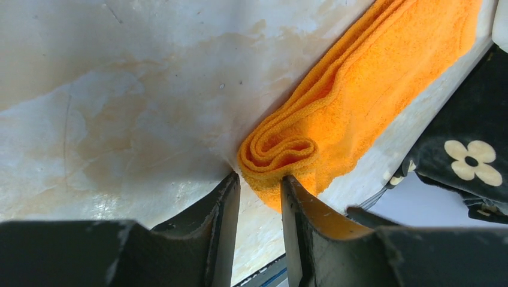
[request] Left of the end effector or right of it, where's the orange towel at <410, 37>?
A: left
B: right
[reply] B
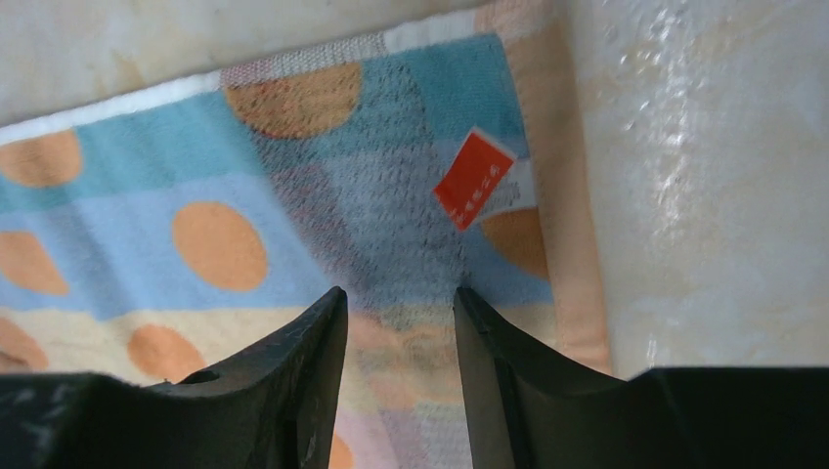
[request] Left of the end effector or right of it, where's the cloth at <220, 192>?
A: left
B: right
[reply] A
